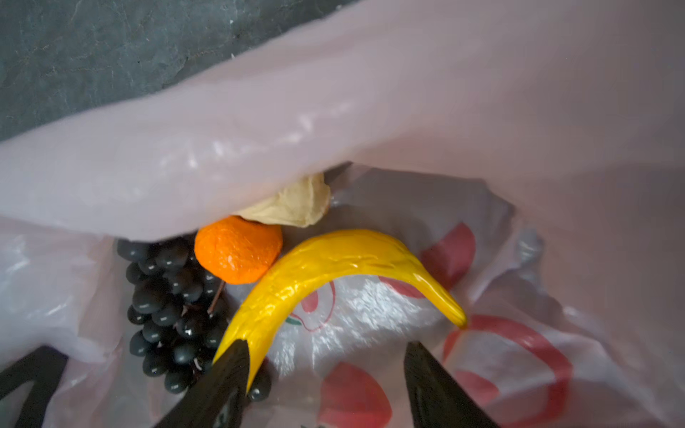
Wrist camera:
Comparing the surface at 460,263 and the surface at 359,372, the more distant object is the surface at 359,372.
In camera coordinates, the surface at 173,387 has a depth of 17.7 centimetres.
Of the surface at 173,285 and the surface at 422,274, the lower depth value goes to the surface at 422,274.
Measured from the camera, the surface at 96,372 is 15.8 centimetres away.
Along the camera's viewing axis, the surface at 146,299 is 15.6 centimetres out.
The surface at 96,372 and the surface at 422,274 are 21.8 centimetres apart.
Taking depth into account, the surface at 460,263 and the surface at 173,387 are 21.7 centimetres apart.
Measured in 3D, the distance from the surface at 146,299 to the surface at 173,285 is 1.6 centimetres.
